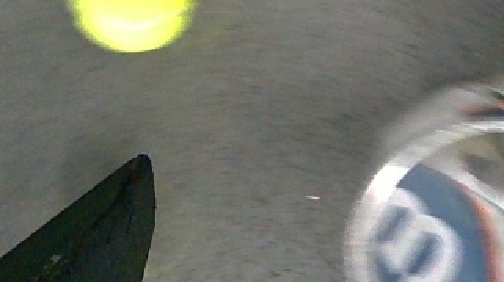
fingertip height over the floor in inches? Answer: 10.3 in
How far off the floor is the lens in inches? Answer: 14.3 in
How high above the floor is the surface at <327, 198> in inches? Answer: 0.0 in
